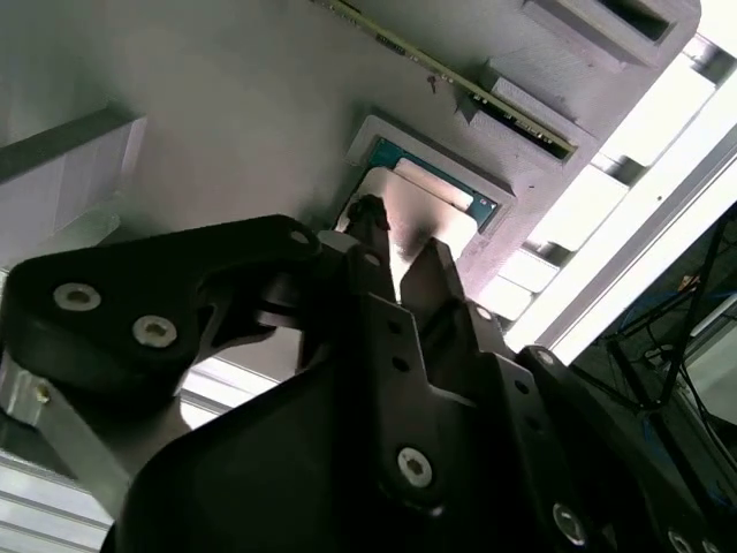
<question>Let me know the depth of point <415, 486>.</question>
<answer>6.2cm</answer>
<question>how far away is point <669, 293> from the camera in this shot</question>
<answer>111.2cm</answer>
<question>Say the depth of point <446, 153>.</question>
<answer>15.1cm</answer>
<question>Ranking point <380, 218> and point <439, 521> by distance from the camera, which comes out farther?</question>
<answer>point <380, 218></answer>
